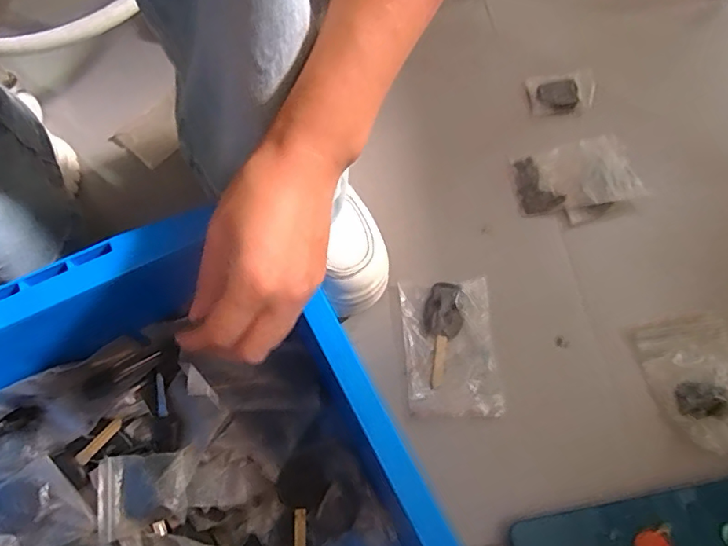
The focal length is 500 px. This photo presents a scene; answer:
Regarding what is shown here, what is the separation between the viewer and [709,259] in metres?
0.547

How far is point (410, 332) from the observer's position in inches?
17.49

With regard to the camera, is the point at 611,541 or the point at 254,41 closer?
the point at 254,41

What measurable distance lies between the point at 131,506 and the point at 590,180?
1.571ft

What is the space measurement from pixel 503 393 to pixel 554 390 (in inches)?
1.72

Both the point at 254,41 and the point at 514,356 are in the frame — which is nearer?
the point at 254,41

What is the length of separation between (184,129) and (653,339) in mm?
421

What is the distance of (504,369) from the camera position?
0.437 meters

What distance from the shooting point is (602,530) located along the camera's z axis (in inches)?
15.06

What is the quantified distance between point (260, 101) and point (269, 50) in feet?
0.094

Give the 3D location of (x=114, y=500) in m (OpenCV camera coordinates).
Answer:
(-0.185, 0.168, 0.348)

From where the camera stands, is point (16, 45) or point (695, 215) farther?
point (695, 215)

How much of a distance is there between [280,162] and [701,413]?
1.282 ft

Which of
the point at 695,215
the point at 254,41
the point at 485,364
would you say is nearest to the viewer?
the point at 254,41

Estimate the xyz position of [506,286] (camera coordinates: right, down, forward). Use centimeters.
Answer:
(12.7, 1.3, 47.4)

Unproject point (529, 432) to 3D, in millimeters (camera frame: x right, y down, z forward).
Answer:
(132, 130, 419)

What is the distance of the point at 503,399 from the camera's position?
0.428 m

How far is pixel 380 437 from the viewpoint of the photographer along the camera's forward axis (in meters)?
0.277

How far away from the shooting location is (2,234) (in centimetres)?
30.3

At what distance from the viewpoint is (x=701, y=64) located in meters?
0.638

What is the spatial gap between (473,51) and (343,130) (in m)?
0.387

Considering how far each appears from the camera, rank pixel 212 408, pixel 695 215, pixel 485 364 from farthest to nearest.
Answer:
pixel 695 215 > pixel 485 364 > pixel 212 408

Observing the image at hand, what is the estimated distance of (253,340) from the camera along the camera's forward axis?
0.260m
